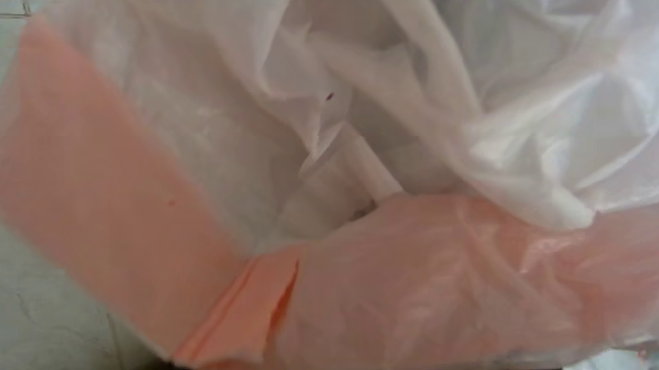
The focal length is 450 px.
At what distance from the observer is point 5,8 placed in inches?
11.05

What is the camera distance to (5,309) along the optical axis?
1.376ft

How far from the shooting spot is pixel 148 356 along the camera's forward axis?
535mm

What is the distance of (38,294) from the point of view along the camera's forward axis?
1.390ft

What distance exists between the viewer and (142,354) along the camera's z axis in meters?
0.527
